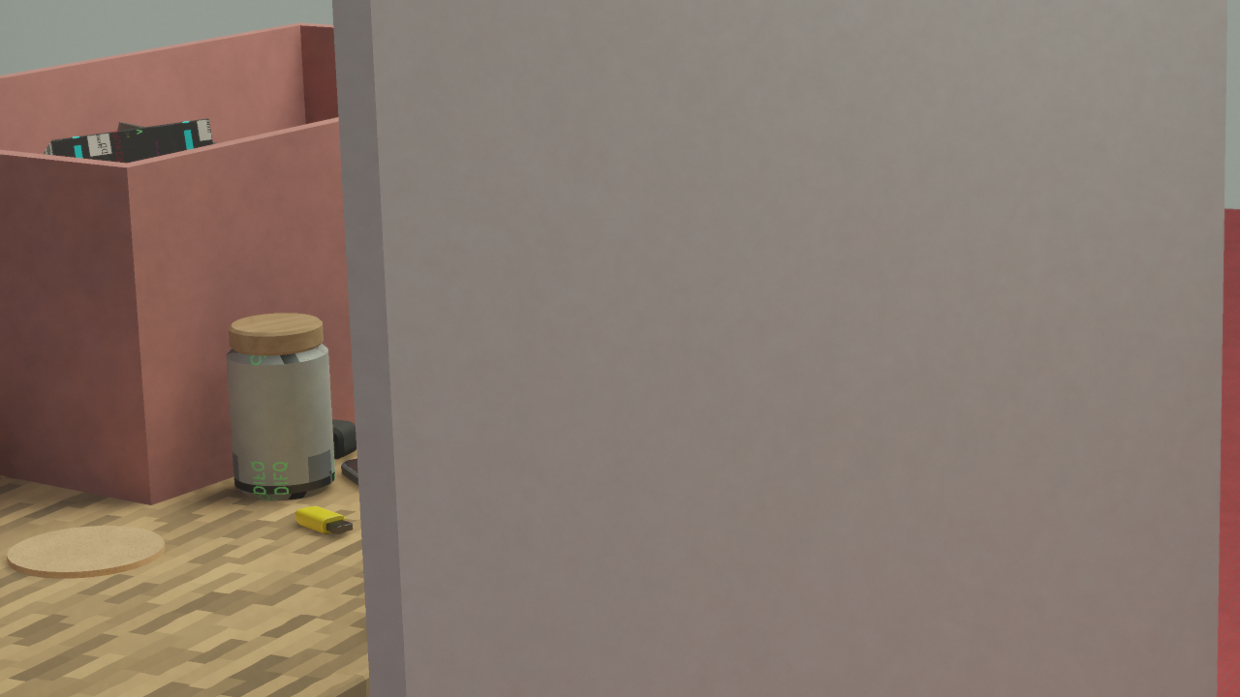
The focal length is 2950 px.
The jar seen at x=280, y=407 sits 1.88 m from the camera.
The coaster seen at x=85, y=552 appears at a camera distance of 1.79 m.
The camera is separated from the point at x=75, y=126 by 2.33 m.
